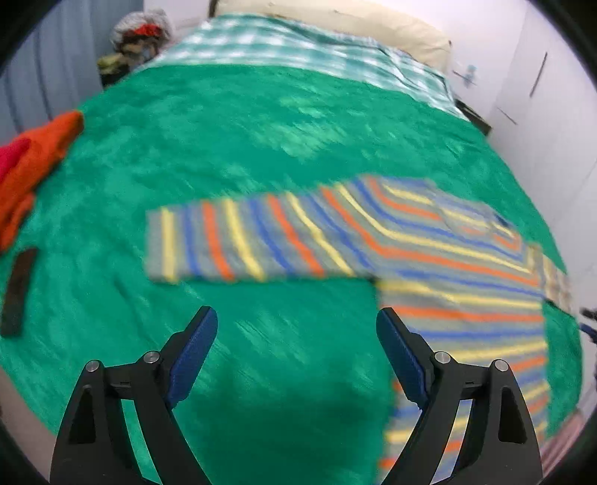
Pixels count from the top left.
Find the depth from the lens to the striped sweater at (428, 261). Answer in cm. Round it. Around 25 cm.
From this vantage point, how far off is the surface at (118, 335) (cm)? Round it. Around 16 cm.
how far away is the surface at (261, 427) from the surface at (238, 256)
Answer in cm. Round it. Around 16 cm.
